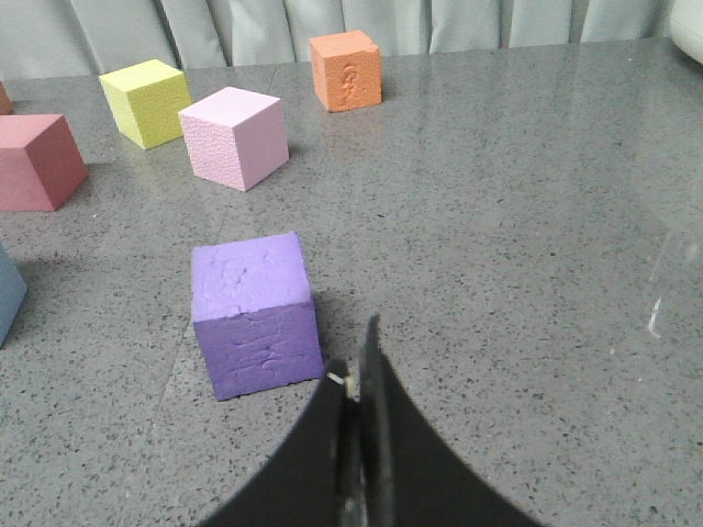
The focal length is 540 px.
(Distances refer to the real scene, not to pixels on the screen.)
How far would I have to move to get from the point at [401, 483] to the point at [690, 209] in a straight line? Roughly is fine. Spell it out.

Sixteen inches.

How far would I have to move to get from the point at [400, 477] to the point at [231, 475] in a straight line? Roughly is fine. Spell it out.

Eight inches.

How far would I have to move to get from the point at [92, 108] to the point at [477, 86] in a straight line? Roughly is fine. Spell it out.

Seventeen inches.

